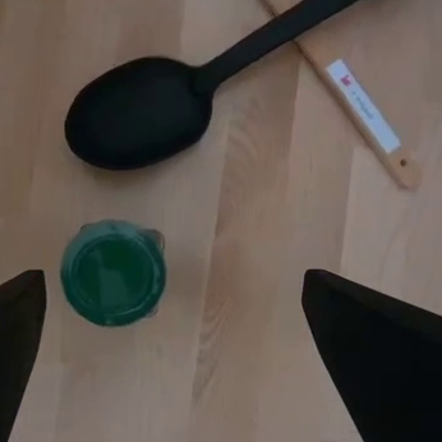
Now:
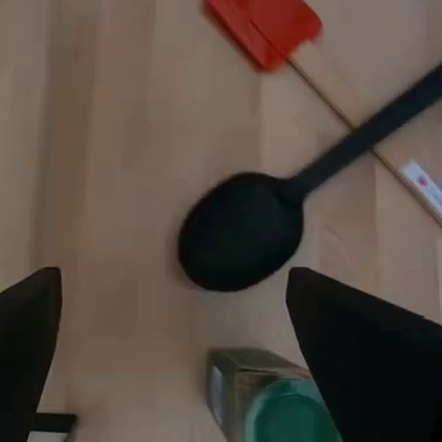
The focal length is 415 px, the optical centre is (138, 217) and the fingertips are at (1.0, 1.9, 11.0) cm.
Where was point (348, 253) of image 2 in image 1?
[257, 153]
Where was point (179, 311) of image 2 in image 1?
[66, 189]
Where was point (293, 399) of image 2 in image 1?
[114, 236]
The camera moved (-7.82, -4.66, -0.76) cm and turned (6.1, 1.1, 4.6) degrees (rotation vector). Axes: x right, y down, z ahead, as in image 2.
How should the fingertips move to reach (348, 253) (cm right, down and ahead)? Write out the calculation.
In image 1: (257, 153)
Lens distortion: small
Corrected for the turn = (257, 153) rotated by (-6.1, -1.1, -4.6) degrees = (243, 189)
Disparity in x = 243 - 348 = -105 px
Pixels from centre = 243 - 138 = 105 px
Depth = (focal length · move right - pixels from centre · move ahead) / disparity = (415 · (-7.82) - 105 · (-0.76)) / (-105) = (-3245.3 - (-79.8)) / (-105) = -3165.5 / (-105) = 30.1 cm
Right of the camera = (x - centre x) · depth / focal length = (348 - 138) · 30.1 / 415 = 15.2 cm
Down from the camera = (y - centre y) · depth / focal length = (253 - 217) · 30.1 / 415 = 2.6 cm
Offset = (right, down, depth) - fingertips = (15.2, 2.6, 30.1) - (1.0, 1.9, 11.0) = (14.2, 0.7, 19.1) cm
Between the fingers? no
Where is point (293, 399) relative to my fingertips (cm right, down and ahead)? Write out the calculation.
In image 1: (114, 236)
Lens distortion: small
Corrected for the turn = (114, 236) rotated by (-6.1, -1.1, -4.6) degrees = (109, 283)
Disparity in x = 109 - 293 = -184 px
Pixels from centre = 109 - 138 = -29 px
Depth = (focal length · move right - pixels from centre · move ahead) / disparity = (415 · (-7.82) - (-29) · (-0.76)) / (-184) = (-3245.3 - 22.04) / (-184) = -3267.34 / (-184) = 17.8 cm
Right of the camera = (x - centre x) · depth / focal length = (293 - 138) · 17.8 / 415 = 6.6 cm
Down from the camera = (y - centre y) · depth / focal length = (399 - 217) · 17.8 / 415 = 7.8 cm
Offset = (right, down, depth) - fingertips = (6.6, 7.8, 17.8) - (1.0, 1.9, 11.0) = (5.6, 5.9, 6.8) cm
Between the fingers? no
